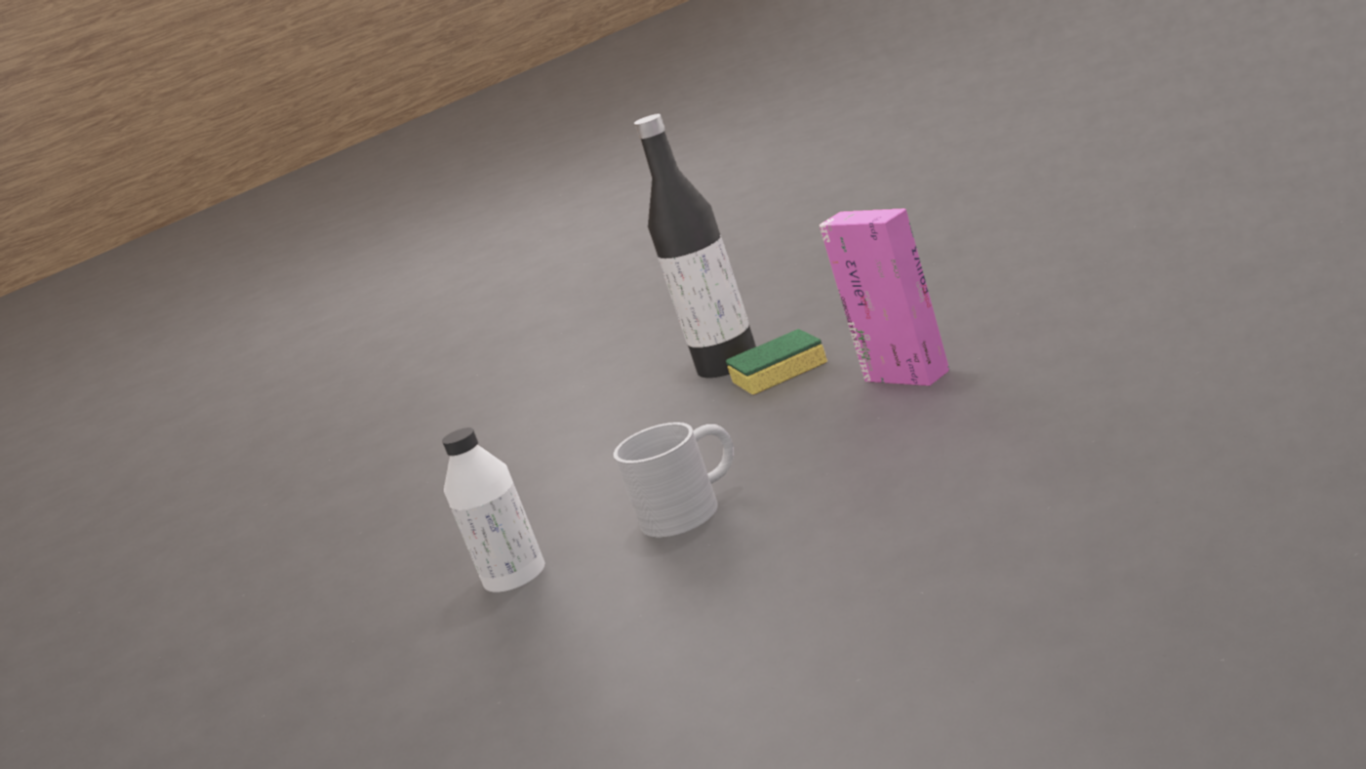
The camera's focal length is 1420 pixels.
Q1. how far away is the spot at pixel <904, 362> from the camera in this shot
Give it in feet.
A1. Approximately 4.7ft.

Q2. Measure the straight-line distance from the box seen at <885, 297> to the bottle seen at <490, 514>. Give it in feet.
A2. Approximately 1.5ft.

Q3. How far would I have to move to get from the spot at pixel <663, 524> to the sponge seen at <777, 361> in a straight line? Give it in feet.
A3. Approximately 1.1ft.

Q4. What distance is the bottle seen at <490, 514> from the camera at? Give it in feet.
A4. Approximately 4.2ft.

